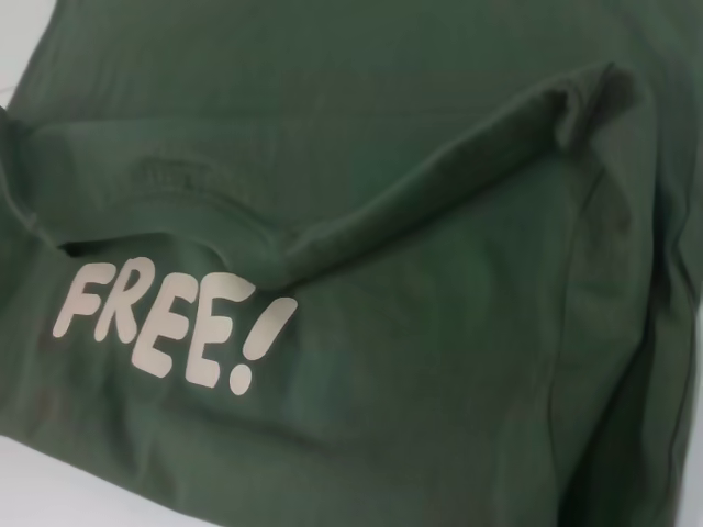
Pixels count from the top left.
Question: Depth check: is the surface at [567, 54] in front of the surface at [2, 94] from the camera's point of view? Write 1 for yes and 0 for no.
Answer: 1

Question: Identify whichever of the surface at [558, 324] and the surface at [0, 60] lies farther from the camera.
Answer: Ranking the surface at [558, 324] and the surface at [0, 60] by depth, the farther comes out as the surface at [0, 60].

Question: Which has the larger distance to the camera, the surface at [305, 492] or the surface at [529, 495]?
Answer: Of the surface at [305, 492] and the surface at [529, 495], the more distant from the viewpoint is the surface at [305, 492].

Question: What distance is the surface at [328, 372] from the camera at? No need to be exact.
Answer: The camera is separated from the surface at [328, 372] by 28 cm.

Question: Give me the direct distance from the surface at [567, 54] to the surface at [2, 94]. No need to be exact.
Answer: The 3D distance between the surface at [567, 54] and the surface at [2, 94] comes to 49 cm.

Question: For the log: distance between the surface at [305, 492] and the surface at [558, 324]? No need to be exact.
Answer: The straight-line distance between the surface at [305, 492] and the surface at [558, 324] is 12 cm.

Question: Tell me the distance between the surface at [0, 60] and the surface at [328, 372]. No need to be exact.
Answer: The real-world distance between the surface at [0, 60] and the surface at [328, 372] is approximately 51 cm.

